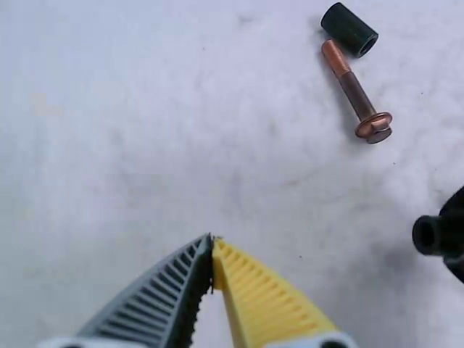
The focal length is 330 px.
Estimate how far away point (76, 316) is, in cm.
15.7
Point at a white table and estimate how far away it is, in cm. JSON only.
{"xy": [131, 130], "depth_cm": 19.0}
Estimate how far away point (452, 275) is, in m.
0.16
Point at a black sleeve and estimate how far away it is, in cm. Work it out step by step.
Pixel: (348, 30)
Edge pixels: (326, 12), (370, 48)
Size in the image = sqrt((370 - 326)^2 + (48 - 12)^2) = 57 px
Physical size: about 3.6 cm
Depth = focal length * physical size / size in the image = 330 * 3.6 / 57 = 20.8 cm
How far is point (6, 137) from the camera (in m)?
0.19
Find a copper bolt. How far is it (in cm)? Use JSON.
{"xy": [357, 90], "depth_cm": 19.1}
